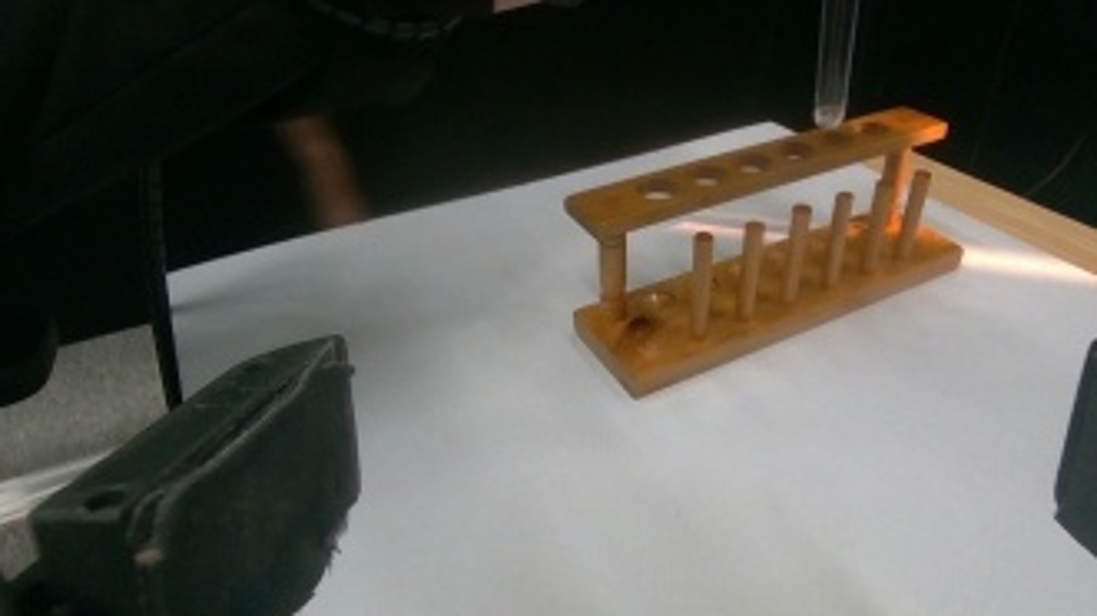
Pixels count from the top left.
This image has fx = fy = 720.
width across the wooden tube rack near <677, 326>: 10.4 cm.
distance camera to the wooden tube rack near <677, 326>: 38.4 cm.
